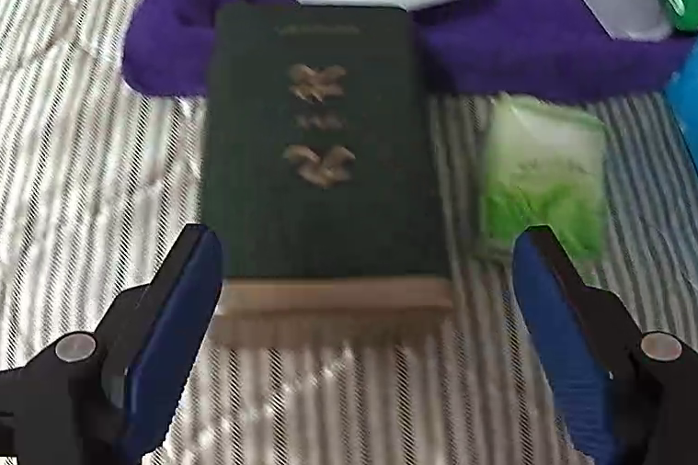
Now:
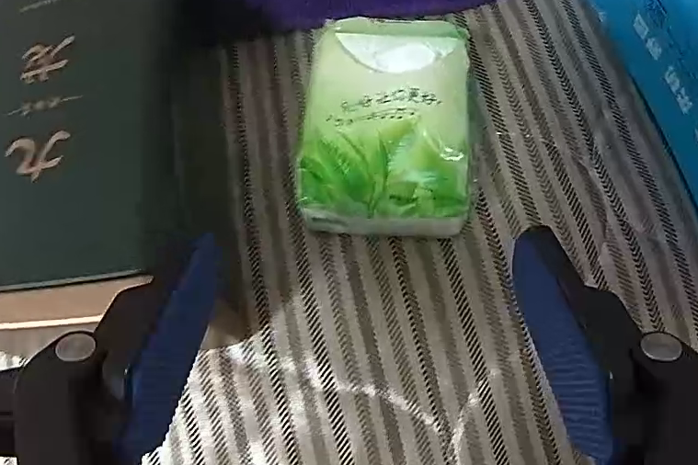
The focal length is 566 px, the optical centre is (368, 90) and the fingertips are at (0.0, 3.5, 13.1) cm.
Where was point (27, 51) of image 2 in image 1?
[292, 68]
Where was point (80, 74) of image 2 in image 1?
[354, 102]
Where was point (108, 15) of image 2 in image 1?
[374, 57]
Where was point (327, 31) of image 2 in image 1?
[504, 103]
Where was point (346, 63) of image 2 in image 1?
[521, 132]
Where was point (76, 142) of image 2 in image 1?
[359, 161]
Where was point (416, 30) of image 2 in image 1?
[572, 117]
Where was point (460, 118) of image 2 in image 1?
[599, 189]
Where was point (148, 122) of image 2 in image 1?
[422, 155]
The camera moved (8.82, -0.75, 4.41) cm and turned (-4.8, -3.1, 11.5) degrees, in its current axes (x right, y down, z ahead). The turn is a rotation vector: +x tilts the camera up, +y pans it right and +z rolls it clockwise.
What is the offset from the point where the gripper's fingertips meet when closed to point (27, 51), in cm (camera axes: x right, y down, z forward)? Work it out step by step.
Same point in image 1: (292, 68)
Lens distortion: too large to triangulate
Estimated depth: about 15.4 cm
Right of the camera: about -10.7 cm
Down from the camera: about -1.2 cm
Offset = (right, down, depth) - fingertips = (-10.7, -1.2, 15.4) - (0.0, 3.5, 13.1) = (-10.7, -4.7, 2.3) cm
Between the fingers? no
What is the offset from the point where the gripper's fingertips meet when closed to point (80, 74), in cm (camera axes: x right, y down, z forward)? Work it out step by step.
Same point in image 1: (354, 102)
Lens distortion: too large to triangulate
Estimated depth: about 14.8 cm
Right of the camera: about -8.3 cm
Down from the camera: about -0.5 cm
Offset = (right, down, depth) - fingertips = (-8.3, -0.5, 14.8) - (0.0, 3.5, 13.1) = (-8.3, -4.0, 1.7) cm
Between the fingers? no
